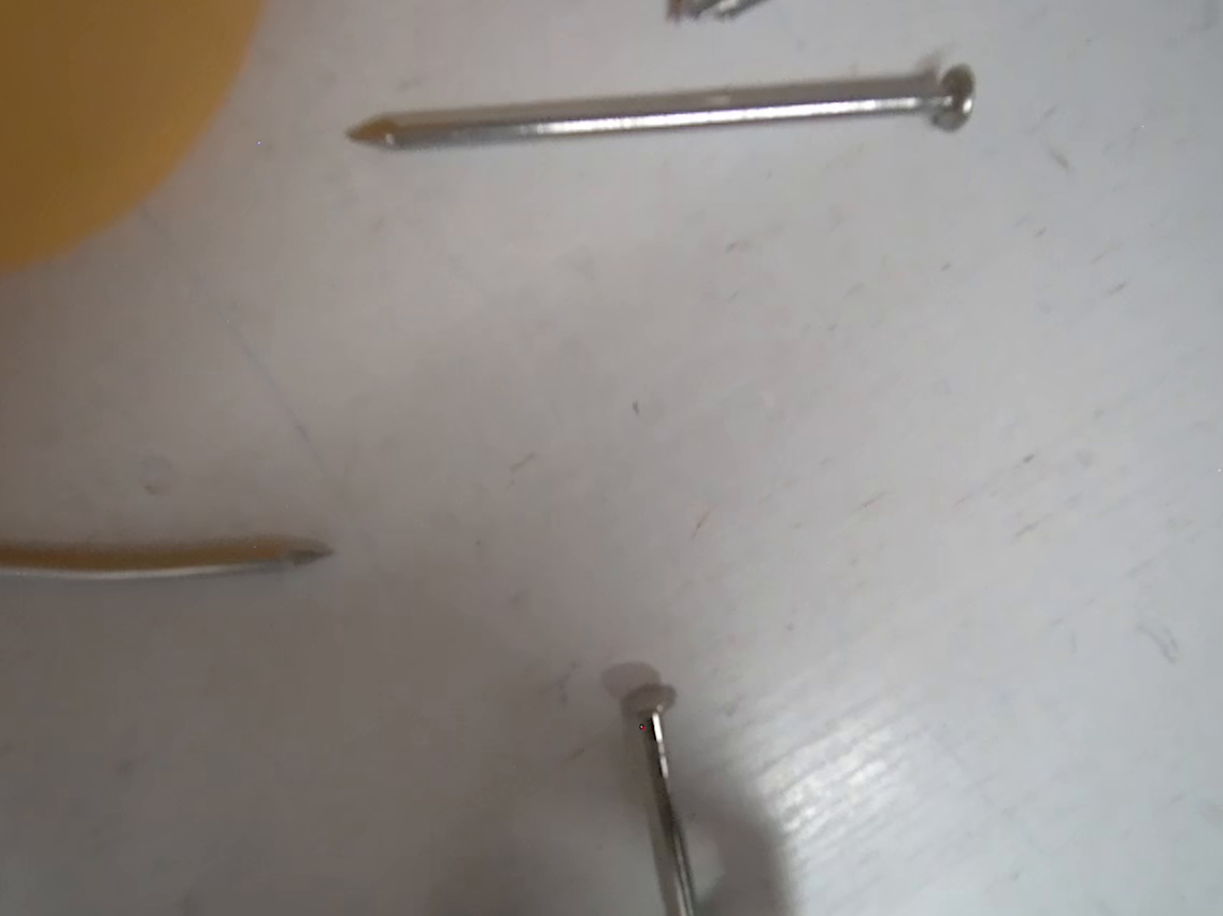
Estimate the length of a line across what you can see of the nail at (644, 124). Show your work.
Physical size ≈ 7.3 cm
Endpoints: (382, 147), (972, 96)
Size in pixels = √((972 − 382)² + (147 − 96)²) = 592 px
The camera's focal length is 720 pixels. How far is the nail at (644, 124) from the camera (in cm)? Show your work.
Depth = focal length × physical size ÷ size in pixels = 720 × 7.3 ÷ 592 = 8.9 cm
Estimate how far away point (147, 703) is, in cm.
8.5
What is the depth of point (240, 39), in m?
0.078
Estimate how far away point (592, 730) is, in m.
0.095
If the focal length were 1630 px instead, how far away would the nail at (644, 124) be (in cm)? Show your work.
Depth = focal length × physical size ÷ size in pixels = 1630 × 7.3 ÷ 592 = 20.1 cm
